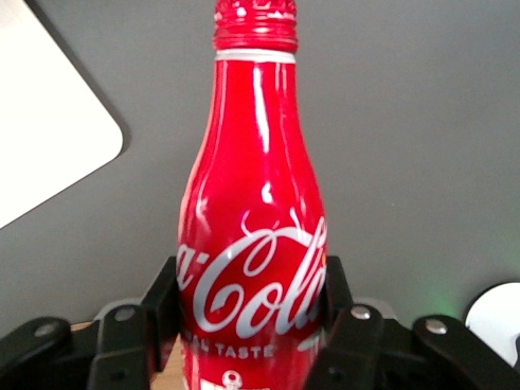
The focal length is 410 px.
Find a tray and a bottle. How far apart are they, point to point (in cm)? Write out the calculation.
Tray: pixel (14, 103), depth: about 51.8 cm
Bottle: pixel (252, 199), depth: about 10.8 cm
Difference in the image plane: about 33.2 cm
Depth difference = 51.8 - 10.8 = 41.0 cm
Straight-line distance = sqrt(difference in the image plane^2 + depth difference^2) = sqrt(33.2^2 + 41.0^2) = 52.8 cm
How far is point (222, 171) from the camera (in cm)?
11.1
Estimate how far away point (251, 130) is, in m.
0.11
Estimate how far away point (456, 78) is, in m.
0.57
